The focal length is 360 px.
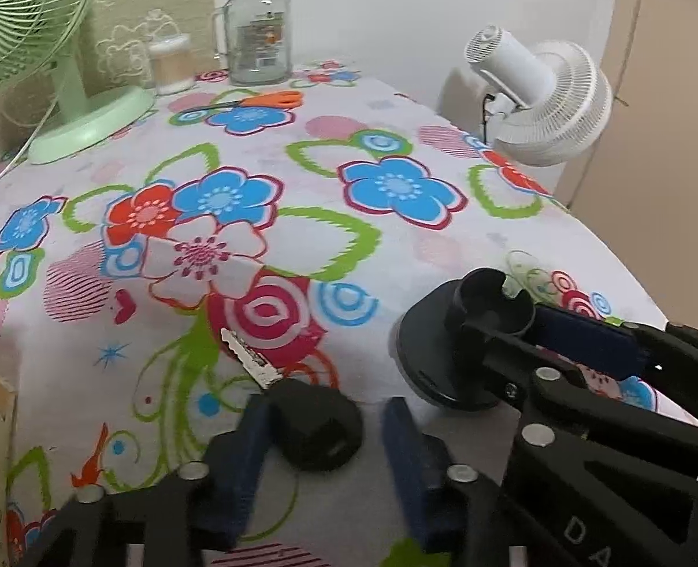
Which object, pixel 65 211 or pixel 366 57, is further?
pixel 366 57

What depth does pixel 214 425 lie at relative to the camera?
0.116m

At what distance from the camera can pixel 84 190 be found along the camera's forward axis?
21.9 centimetres

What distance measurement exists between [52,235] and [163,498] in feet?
0.727

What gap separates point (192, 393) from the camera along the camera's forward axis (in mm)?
124

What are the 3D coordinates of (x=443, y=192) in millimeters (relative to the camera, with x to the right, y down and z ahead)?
(63, -61, 225)

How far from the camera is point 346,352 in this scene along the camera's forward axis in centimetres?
14.1

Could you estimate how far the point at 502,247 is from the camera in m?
0.193

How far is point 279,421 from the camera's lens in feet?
0.369

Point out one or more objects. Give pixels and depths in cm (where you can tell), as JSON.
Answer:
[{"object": "green desk fan", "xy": [8, 8]}, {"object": "silver-bladed key", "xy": [320, 433], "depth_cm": 10.9}, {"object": "flower-printed tabletop", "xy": [401, 251], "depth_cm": 18.3}]

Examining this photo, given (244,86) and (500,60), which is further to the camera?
(500,60)

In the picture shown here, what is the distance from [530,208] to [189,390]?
236mm

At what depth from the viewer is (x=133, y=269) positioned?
0.538 ft

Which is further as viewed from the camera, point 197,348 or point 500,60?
point 500,60

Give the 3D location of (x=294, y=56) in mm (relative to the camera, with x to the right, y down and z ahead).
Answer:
(-80, -367, 484)

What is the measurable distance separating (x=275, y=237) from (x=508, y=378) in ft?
0.440

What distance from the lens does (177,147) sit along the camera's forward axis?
0.257 m

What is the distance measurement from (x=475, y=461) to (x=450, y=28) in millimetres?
736
